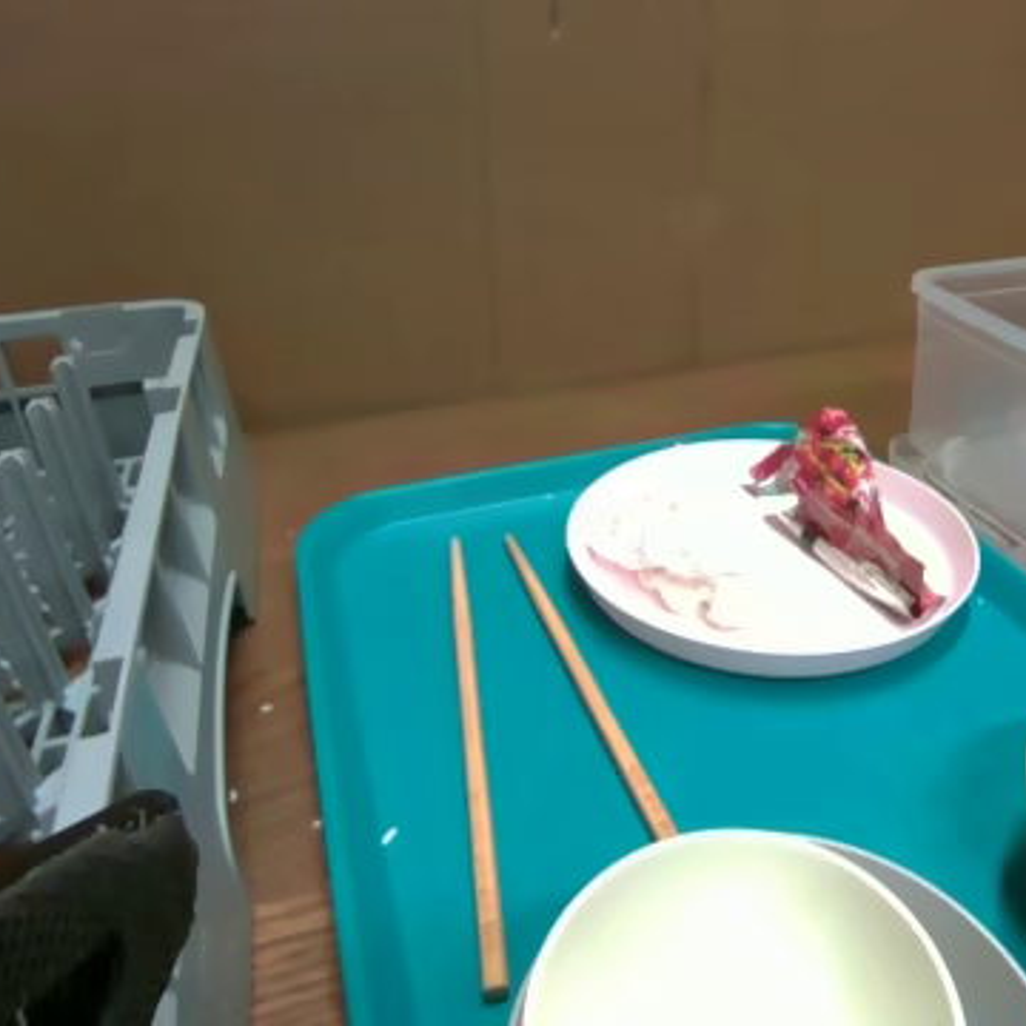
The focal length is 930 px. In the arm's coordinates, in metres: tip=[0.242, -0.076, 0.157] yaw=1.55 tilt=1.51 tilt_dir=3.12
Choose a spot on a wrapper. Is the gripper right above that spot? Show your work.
Wrapper: at (853, 508)
Going straight down, the gripper lands: below the image
Error right in the image ≈ 0.099 m
Error up in the image ≈ 0.306 m
Image right, in the arm's axes = (cos(yaw), sin(yaw)) = (cos(1.55), sin(1.55)) = (0.021, 1.000)
Image up, in the arm's axes = (-sin(yaw), cos(yaw)) = (-1.000, 0.021)
Move = error right × image right + error up × image up = 0.099 × (0.021, 1.000) + 0.306 × (-1.000, 0.021) = (-0.304, 0.105) m
Goal = tip + move = (0.242, -0.076) + (-0.304, 0.105) = (-0.062, 0.029) m
Distance to move = √((-0.304)² + 0.105²) = 0.322 m
Lined up (within 0.02 m)? 0.322 ≥ 0.02, so no
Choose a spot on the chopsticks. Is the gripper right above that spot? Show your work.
Chopsticks: at (474, 753)
Going straight down, the gripper lands: below the image
Error right in the image ≈ -0.059 m
Error up in the image ≈ 0.180 m
Image right, in the arm's axes = (cos(yaw), sin(yaw)) = (cos(1.55), sin(1.55)) = (0.021, 1.000)
Image up, in the arm's axes = (-sin(yaw), cos(yaw)) = (-1.000, 0.021)
Move = error right × image right + error up × image up = -0.059 × (0.021, 1.000) + 0.180 × (-1.000, 0.021) = (-0.181, -0.055) m
Goal = tip + move = (0.242, -0.076) + (-0.181, -0.055) = (0.061, -0.131) m
Distance to move = √((-0.181)² + (-0.055)²) = 0.189 m
Lined up (within 0.02 m)? 0.189 ≥ 0.02, so no
